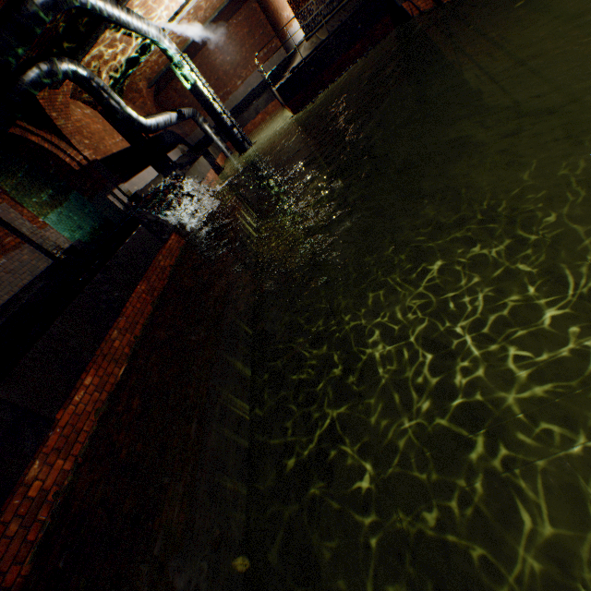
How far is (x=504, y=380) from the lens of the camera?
5066mm

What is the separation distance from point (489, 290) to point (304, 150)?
64.2 ft

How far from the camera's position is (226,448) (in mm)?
5750

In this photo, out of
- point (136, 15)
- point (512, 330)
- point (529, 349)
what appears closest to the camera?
point (529, 349)

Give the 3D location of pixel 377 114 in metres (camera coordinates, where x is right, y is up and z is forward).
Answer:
(3.58, 7.94, 12.94)

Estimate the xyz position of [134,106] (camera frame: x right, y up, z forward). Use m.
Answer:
(-9.43, 11.05, 17.30)

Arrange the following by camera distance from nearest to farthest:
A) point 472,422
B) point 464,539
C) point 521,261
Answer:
point 464,539, point 472,422, point 521,261

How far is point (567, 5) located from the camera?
5633mm

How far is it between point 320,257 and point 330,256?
434 mm

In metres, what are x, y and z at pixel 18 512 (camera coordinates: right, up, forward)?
(-2.80, -2.20, 2.99)

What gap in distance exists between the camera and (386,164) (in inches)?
507

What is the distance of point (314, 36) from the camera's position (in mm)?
12789

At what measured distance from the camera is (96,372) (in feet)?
14.6

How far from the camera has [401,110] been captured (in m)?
12.9

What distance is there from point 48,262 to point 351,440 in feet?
27.0

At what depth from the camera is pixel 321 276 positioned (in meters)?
10.7

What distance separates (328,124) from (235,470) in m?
13.4

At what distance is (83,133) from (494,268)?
14860 mm

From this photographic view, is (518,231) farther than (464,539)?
Yes

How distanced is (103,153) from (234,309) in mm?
9020

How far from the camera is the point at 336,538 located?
479 centimetres

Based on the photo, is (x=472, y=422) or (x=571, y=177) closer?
(x=472, y=422)

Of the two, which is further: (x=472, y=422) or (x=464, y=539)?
(x=472, y=422)
